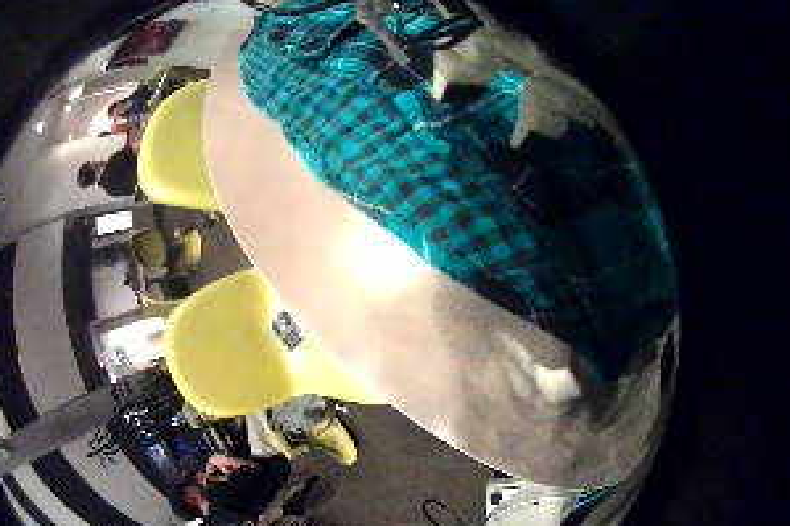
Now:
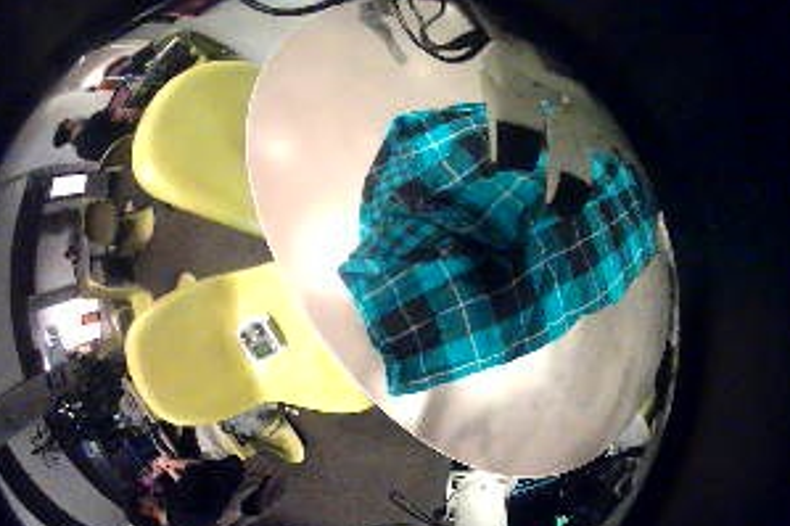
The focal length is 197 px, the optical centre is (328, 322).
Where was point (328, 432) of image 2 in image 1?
[381, 431]
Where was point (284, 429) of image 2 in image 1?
[334, 428]
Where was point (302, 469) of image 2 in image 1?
[351, 470]
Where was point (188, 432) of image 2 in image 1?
[242, 432]
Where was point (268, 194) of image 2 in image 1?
[216, 159]
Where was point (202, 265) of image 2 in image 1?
hidden
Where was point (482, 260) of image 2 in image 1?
moved
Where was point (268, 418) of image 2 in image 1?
[315, 416]
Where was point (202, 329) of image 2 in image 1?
[233, 322]
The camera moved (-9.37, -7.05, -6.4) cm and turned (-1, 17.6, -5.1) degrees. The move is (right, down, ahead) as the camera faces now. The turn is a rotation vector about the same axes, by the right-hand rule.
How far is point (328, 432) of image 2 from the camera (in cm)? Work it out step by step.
Match in image 1: (381, 431)
Lens distortion: too large to triangulate
Estimated depth ≈ 126.6 cm
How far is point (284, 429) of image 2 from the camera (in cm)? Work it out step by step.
Match in image 1: (334, 428)
Lens distortion: too large to triangulate
Estimated depth ≈ 126.9 cm
